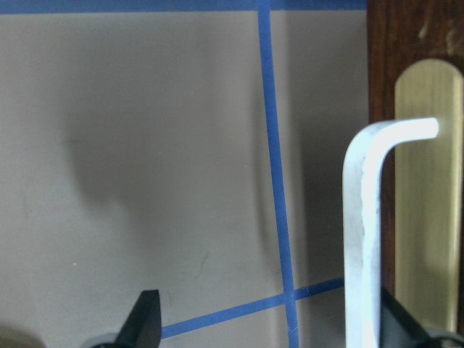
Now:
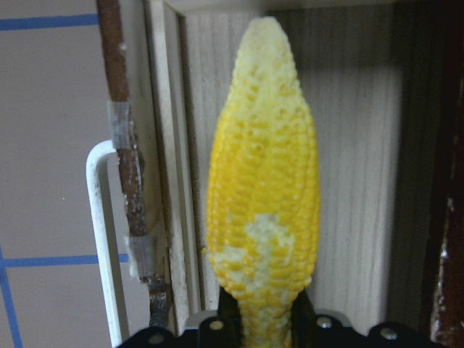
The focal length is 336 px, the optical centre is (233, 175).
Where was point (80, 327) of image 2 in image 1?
out of view
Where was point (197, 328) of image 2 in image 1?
on the gripper
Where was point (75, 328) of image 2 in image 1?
out of view
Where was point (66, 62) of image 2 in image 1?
[113, 70]
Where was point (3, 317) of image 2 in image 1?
out of view
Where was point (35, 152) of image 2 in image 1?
[69, 193]
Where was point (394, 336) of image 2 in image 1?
on the gripper
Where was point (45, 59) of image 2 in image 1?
[84, 66]
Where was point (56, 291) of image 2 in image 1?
out of view
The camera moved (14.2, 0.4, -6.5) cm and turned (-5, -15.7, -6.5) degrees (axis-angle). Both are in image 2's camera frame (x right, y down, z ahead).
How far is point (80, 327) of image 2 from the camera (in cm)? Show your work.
Match in image 1: out of view, so can't triangulate
Depth by eye ≈ 35.7 cm
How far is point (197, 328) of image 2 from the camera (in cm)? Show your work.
Match in image 1: it moves with the camera, so can't triangulate
Depth by eye ≈ 11.2 cm
